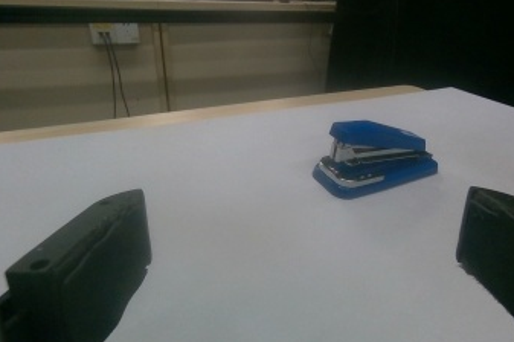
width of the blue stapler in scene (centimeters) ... 7
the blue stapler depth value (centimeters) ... 32
